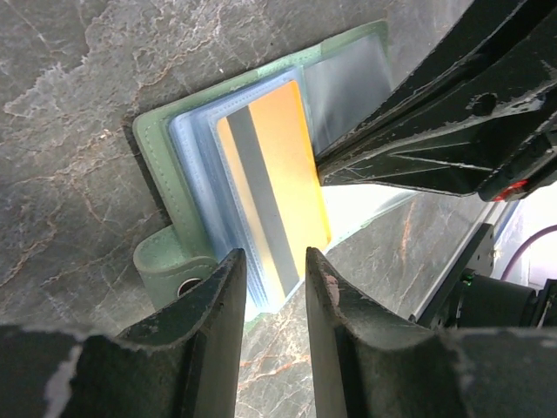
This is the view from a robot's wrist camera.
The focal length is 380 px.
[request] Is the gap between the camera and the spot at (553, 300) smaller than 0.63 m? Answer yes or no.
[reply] Yes
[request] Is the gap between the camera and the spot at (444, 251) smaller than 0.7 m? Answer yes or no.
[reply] Yes
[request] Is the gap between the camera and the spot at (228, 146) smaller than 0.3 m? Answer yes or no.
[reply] Yes
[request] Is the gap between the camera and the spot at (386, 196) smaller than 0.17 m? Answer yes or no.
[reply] No
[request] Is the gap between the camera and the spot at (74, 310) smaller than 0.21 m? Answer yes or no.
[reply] Yes
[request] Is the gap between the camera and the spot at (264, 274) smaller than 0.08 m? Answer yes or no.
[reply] No
